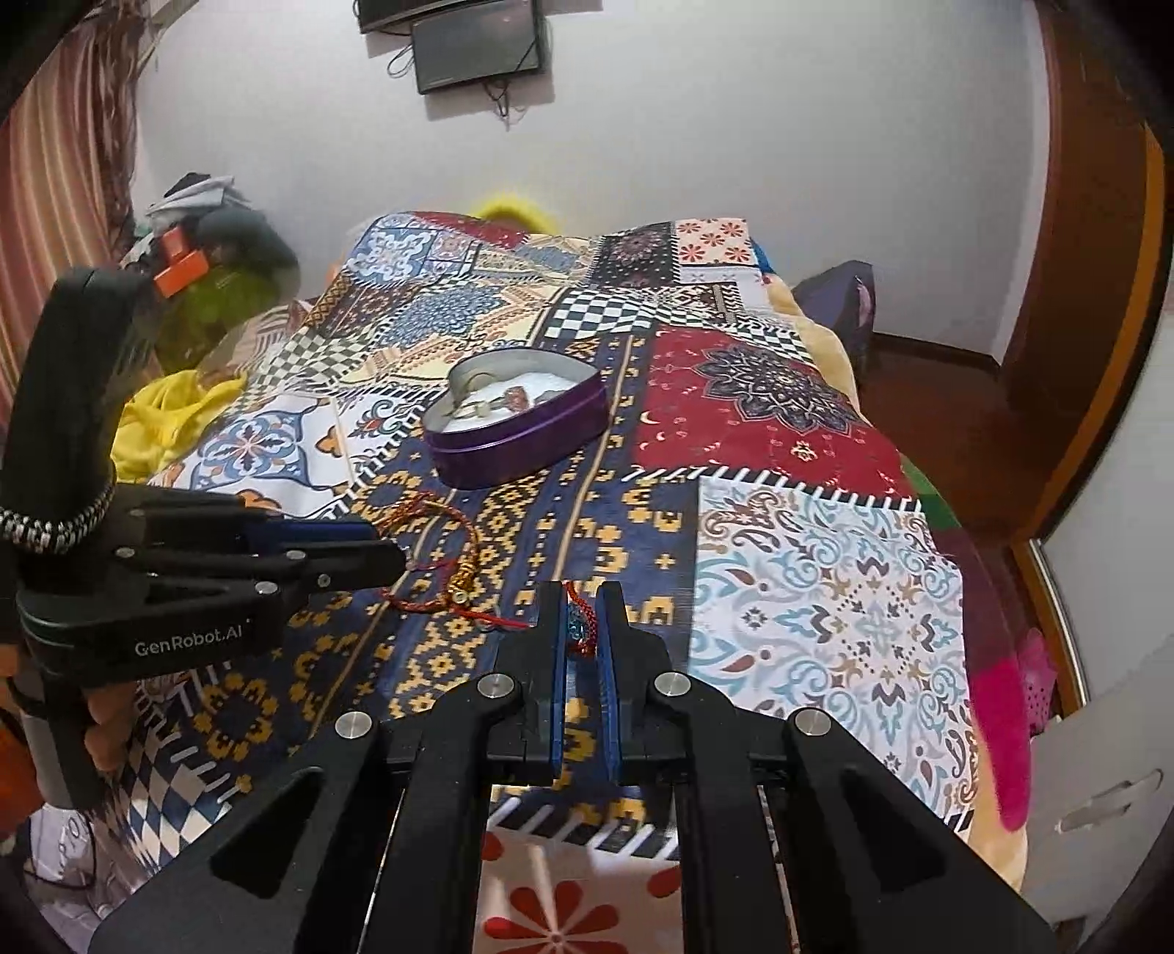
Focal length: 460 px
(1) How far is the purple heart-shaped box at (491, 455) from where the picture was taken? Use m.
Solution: I'd say 0.218 metres.
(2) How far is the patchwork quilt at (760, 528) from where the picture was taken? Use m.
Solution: I'd say 0.170 metres.
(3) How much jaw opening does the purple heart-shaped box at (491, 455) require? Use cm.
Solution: 9.7 centimetres, roughly.
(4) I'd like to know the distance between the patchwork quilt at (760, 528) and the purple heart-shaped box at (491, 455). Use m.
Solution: roughly 0.128 metres
